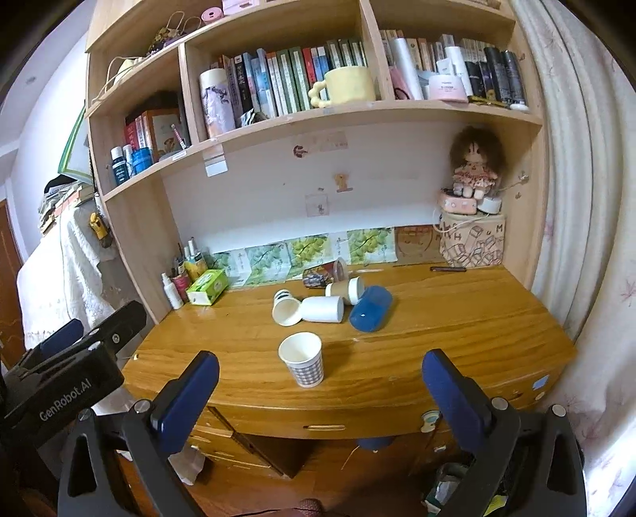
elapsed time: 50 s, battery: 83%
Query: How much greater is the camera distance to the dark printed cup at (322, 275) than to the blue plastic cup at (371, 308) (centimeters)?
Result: 15.3 cm
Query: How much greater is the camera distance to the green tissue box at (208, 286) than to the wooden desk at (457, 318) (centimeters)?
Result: 22.5 cm
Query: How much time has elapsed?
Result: 50 seconds have elapsed.
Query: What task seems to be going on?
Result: A robot seems to be handling or tidying the cups on a desk.
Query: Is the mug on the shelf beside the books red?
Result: No, it's pale yellow.
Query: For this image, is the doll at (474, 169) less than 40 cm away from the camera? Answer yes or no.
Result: no
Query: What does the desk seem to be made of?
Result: It seems to be made of wood.
